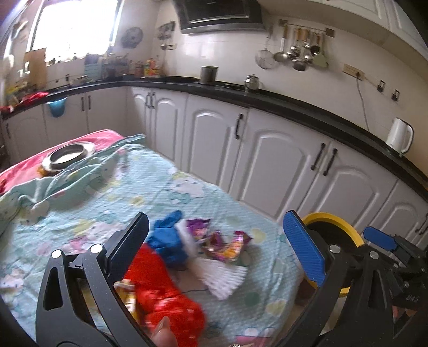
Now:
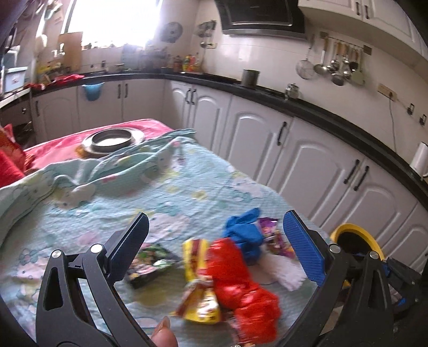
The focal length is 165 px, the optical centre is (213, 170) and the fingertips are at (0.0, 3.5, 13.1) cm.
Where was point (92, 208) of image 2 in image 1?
[47, 222]
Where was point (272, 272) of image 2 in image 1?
[199, 278]
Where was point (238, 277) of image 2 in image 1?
[154, 282]
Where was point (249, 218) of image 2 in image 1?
[169, 222]
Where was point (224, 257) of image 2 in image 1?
[139, 262]
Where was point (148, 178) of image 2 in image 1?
[93, 189]
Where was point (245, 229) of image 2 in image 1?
[164, 234]
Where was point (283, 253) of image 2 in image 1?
[217, 257]
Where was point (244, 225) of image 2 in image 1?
[163, 229]
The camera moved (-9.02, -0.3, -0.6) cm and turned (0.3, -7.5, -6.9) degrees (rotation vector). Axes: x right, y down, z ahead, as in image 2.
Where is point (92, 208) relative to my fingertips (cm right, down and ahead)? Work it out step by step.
In image 1: (47, 222)
Lens distortion: too large to triangulate
Estimated depth ~ 21.8 cm
Right of the camera ~ -20.4 cm
Down from the camera ~ 6.4 cm
Offset = (right, down, depth) - fingertips = (-20.4, 6.4, 21.8) - (0.0, 3.5, 13.1) = (-20.4, 2.9, 8.7) cm
Between the fingers? no
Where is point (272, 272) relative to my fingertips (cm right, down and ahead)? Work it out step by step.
In image 1: (199, 278)
Lens distortion: too large to triangulate
Estimated depth ~ 18.5 cm
Right of the camera ~ 8.0 cm
Down from the camera ~ 14.1 cm
Offset = (right, down, depth) - fingertips = (8.0, 14.1, 18.5) - (0.0, 3.5, 13.1) = (8.0, 10.6, 5.4) cm
Between the fingers? no
